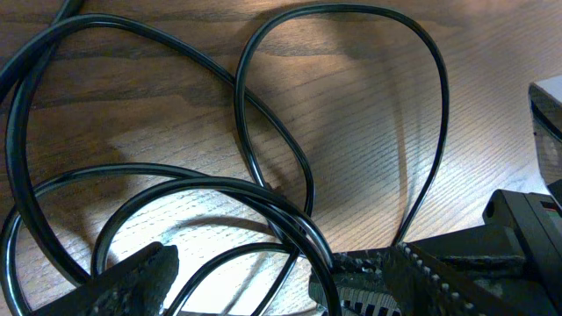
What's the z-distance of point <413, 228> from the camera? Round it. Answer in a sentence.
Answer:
Looking through the camera, point <413, 228> is about 9 inches away.
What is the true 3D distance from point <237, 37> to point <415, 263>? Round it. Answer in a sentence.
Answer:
The distance from point <237, 37> to point <415, 263> is 4 inches.
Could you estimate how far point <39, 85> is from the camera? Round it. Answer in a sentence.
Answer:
Point <39, 85> lies at roughly 4 inches from the camera.
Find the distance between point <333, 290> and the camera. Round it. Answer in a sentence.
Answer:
Along the camera's viewing axis, point <333, 290> is 5 inches out.
